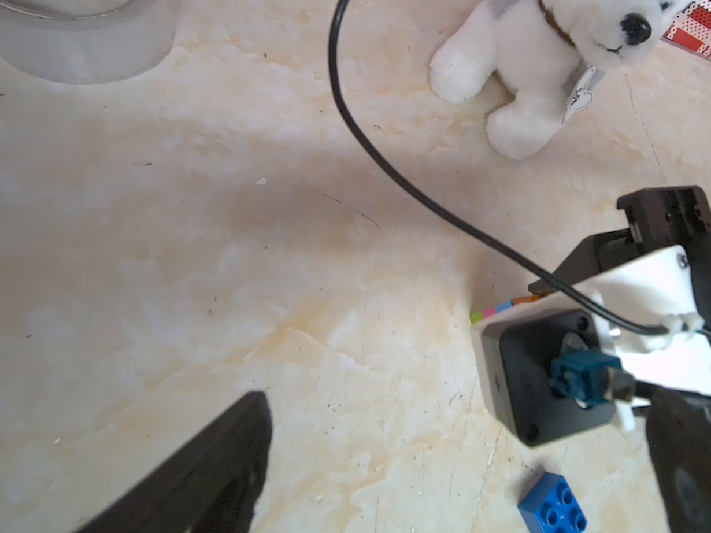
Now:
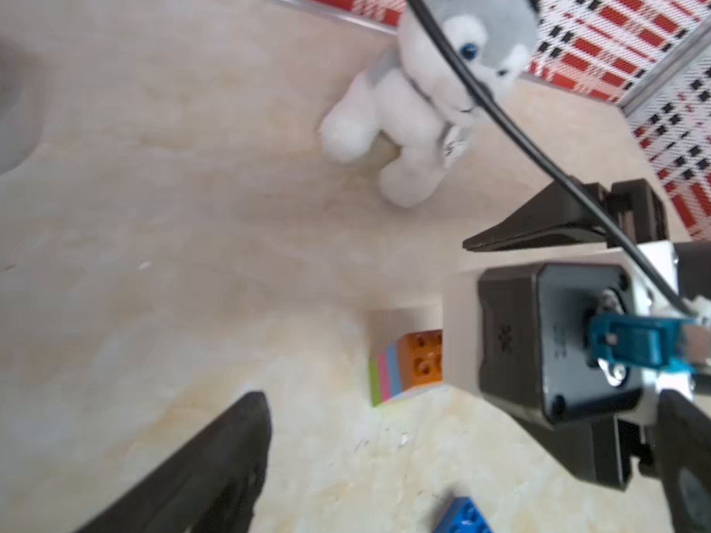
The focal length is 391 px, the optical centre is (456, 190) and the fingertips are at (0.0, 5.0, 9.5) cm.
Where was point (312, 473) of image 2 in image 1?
[407, 417]
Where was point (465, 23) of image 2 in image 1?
out of view
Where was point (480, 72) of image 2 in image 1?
[639, 2]
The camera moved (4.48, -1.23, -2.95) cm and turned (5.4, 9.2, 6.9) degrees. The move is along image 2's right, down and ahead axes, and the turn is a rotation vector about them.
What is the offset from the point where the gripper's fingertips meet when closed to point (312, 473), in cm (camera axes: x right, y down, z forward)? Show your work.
Same point in image 1: (407, 417)
Lens distortion: small
Corrected for the turn = (407, 417) rotated by (-5.4, -9.2, -6.9) degrees = (369, 486)
Disparity in x = 369 − 312 = 57 px
Pixels from centre = 369 − 456 = -87 px
Depth = (focal length × move right − pixels from centre × move ahead) ÷ disparity = (391 × 4.48 − (-87) × (-2.95)) ÷ 57 = (1751.68 − 256.65) ÷ 57 = 1495.03 ÷ 57 = 26.2 cm
Right of the camera ≈ -9.7 cm
Down from the camera ≈ 17.9 cm
From the fingertips = (right, down, depth) − fingertips = (-9.7, 17.9, 26.2) − (0.0, 5.0, 9.5) = (-9.7, 12.9, 16.7) cm
Would the fingertips close on that exact spot? no
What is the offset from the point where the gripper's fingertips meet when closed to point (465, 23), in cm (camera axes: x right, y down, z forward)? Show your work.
Same point in image 1: out of view, so can't triangulate
Estimated depth ≈ 28.6 cm
Right of the camera ≈ 0.6 cm
Down from the camera ≈ -11.4 cm
From the fingertips = (right, down, depth) − fingertips = (0.6, -11.4, 28.6) − (0.0, 5.0, 9.5) = (0.6, -16.4, 19.1) cm
Would the fingertips close on that exact spot? no
